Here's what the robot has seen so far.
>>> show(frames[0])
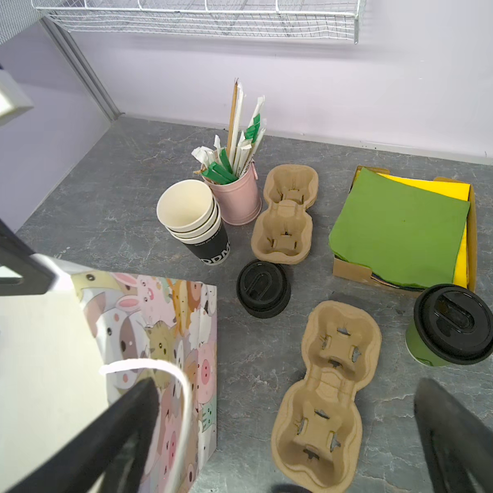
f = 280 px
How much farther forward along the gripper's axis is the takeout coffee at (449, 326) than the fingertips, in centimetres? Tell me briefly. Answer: The takeout coffee at (449, 326): 17.8 cm.
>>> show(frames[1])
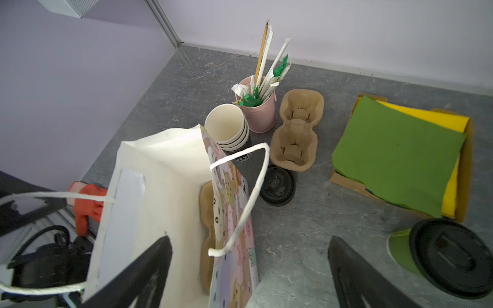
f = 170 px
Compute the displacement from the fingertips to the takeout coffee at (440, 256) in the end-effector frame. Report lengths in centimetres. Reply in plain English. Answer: Should be 25.4 cm to the right, 13.5 cm down and 7.9 cm forward.
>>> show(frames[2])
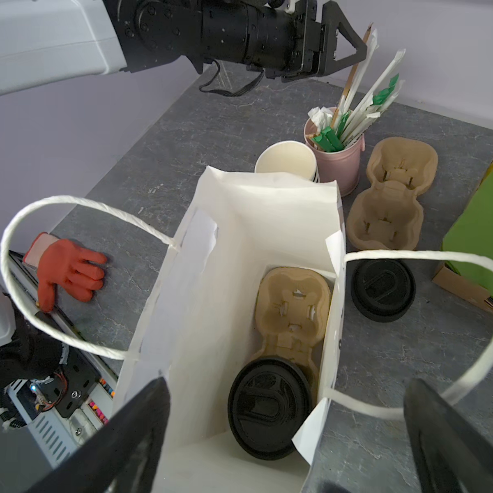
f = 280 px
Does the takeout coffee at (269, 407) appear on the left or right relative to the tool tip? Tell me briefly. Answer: Left!
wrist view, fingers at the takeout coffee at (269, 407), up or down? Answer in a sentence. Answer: Move down in the image.
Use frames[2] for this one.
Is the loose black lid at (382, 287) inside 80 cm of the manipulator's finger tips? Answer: Yep
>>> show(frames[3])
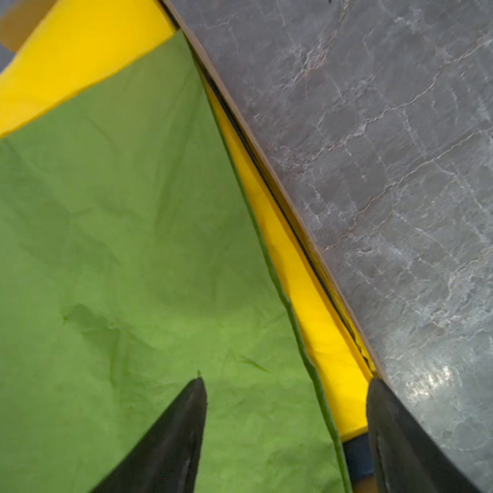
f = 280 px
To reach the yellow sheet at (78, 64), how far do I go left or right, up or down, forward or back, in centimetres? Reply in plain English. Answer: Looks like 7.8 cm to the left, 9.5 cm up and 6.2 cm forward.
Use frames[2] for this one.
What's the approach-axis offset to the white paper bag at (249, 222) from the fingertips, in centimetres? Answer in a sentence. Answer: The white paper bag at (249, 222) is 22.0 cm ahead.
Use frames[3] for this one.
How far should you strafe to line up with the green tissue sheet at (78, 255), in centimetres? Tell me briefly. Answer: 9.0 cm to the left.
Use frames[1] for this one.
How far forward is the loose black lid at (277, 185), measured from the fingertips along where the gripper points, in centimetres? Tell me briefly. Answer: Around 25.9 cm to go.
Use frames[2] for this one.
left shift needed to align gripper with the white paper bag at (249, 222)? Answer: Yep
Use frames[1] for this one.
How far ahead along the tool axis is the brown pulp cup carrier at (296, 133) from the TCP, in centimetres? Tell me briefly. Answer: Looks like 33.2 cm.
